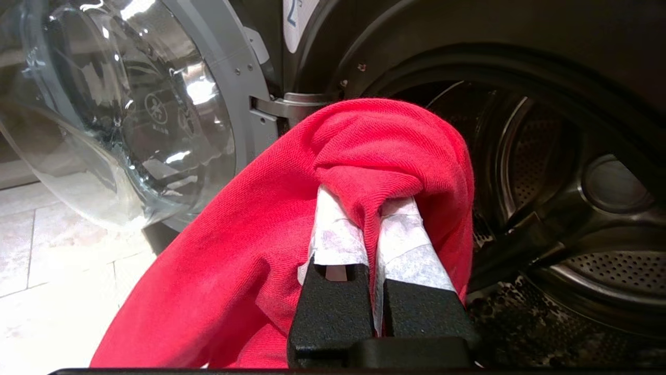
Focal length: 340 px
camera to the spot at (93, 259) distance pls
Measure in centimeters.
100.6 cm
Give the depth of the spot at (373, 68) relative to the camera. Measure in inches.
16.1 in
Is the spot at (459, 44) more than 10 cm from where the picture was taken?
yep
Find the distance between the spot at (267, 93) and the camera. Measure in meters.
0.442 m
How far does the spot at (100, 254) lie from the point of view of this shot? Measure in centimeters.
102.2 cm
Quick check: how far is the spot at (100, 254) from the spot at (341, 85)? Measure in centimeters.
98.2 cm
